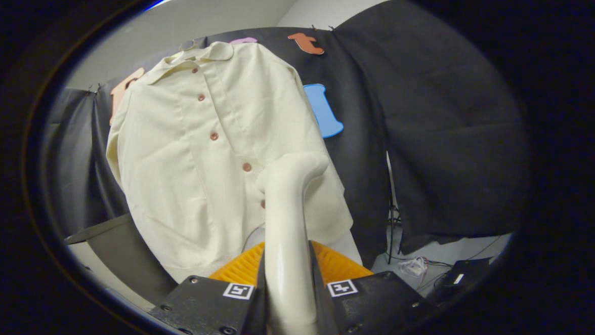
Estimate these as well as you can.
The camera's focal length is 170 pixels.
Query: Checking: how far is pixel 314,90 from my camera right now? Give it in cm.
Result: Depth: 68.0 centimeters.
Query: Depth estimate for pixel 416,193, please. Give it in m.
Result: Its depth is about 0.783 meters.
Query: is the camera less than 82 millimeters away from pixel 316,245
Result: no
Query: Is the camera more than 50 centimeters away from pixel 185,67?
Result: no
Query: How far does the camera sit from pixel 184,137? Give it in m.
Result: Roughly 0.231 meters.
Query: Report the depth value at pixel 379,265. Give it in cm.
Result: About 95.2 centimeters from the camera.
